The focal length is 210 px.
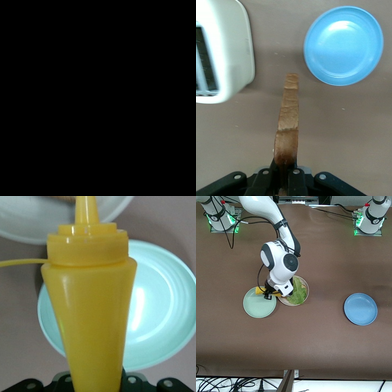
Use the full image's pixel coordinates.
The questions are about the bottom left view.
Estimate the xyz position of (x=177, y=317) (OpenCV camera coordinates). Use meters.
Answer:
(0.106, 0.031, 0.273)

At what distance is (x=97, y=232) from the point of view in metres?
0.088

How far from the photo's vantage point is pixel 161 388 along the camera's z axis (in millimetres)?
108

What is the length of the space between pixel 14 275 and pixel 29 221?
3.06 inches

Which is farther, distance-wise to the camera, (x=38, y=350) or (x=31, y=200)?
(x=38, y=350)

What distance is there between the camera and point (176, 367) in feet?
1.161

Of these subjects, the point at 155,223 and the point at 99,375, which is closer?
the point at 99,375

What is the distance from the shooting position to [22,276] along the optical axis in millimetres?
263

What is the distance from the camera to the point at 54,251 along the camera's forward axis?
0.090 meters

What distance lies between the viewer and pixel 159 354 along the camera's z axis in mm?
300

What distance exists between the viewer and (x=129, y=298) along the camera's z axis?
9.9 centimetres

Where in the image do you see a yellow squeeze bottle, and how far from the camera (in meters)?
(89, 314), 0.093 meters

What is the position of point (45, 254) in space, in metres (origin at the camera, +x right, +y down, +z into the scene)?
(-0.061, -0.045, 0.250)

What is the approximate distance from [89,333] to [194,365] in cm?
32.1

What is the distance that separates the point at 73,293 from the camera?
0.291ft

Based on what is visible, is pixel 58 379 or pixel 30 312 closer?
pixel 58 379

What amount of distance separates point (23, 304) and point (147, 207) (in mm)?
196

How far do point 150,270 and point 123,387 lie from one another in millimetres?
159
